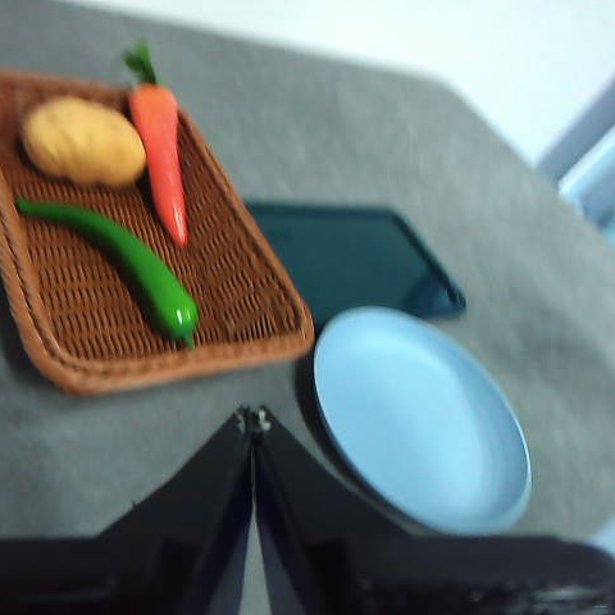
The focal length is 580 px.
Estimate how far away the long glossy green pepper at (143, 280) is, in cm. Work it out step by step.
Physical size ≈ 14.0 cm
Edges: (55, 203), (197, 327)
Apparent size = √((197 − 55)² + (327 − 203)²) = 189 px
Distance from the camera = focal length × physical size / apparent size = 580 × 14.0 / 189 = 43.0 cm
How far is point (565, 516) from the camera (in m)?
0.48
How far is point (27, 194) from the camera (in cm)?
44.4
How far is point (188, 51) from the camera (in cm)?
74.5
